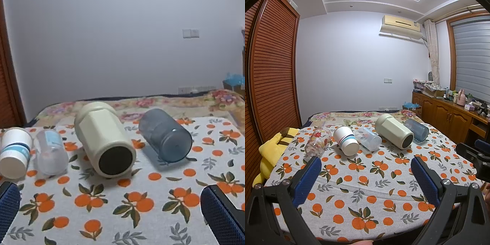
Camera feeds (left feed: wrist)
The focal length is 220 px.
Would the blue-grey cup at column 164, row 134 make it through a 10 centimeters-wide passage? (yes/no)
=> yes
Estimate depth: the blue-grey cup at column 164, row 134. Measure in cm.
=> The blue-grey cup at column 164, row 134 has a depth from the camera of 34.7 centimeters.
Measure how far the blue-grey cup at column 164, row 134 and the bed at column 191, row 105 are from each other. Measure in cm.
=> In the real scene, the blue-grey cup at column 164, row 134 and the bed at column 191, row 105 are separated by 108.4 centimeters, point to point.
